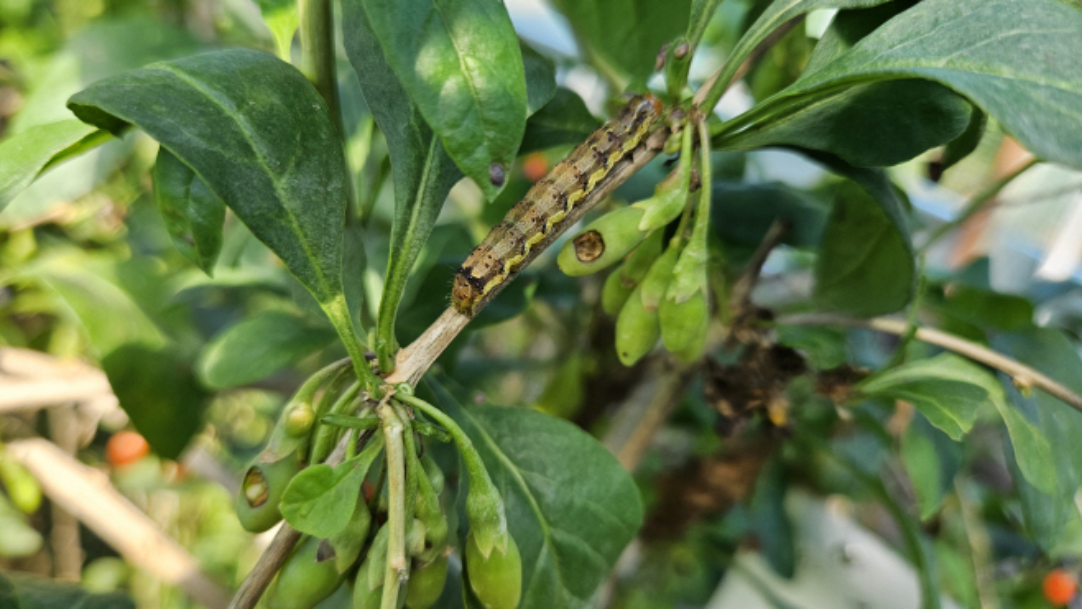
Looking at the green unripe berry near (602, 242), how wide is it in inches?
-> 0.2 in.
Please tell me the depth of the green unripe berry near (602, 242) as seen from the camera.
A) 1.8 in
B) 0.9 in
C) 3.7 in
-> C) 3.7 in
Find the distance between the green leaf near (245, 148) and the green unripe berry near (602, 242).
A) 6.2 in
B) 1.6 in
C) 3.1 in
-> B) 1.6 in
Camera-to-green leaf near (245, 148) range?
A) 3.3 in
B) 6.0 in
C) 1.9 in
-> A) 3.3 in
